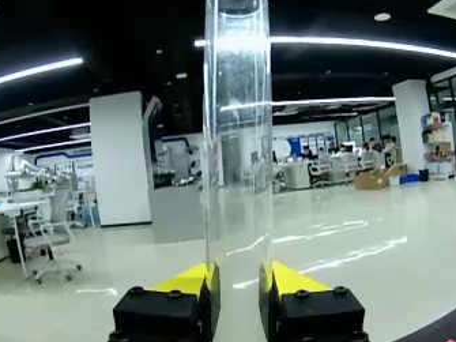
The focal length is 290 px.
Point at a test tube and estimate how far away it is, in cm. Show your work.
Position in the image: (236, 156)
Edges: (206, 223), (271, 223)
Apparent size = 271 − 206 = 65 px
Physical size ≈ 2.3 cm
Distance = focal length × physical size / apparent size = 290 × 2.3 / 65 = 10.3 cm
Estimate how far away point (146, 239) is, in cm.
378.0
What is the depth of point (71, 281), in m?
2.228
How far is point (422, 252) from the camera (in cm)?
218.9
